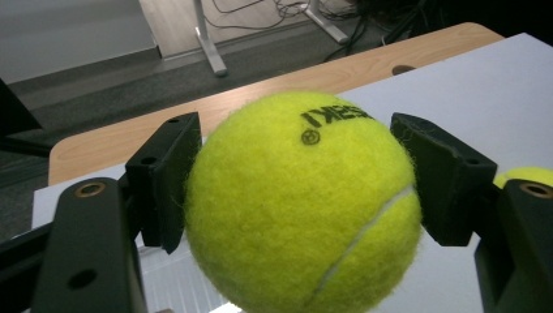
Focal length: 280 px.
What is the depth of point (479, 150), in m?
0.349
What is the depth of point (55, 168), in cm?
36.1
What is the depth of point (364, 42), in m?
1.737
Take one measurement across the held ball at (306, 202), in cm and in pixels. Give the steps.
Actual span: about 6.5 cm
Edges: (185, 202), (418, 202)
Span in pixels = 418 - 185 = 233 px
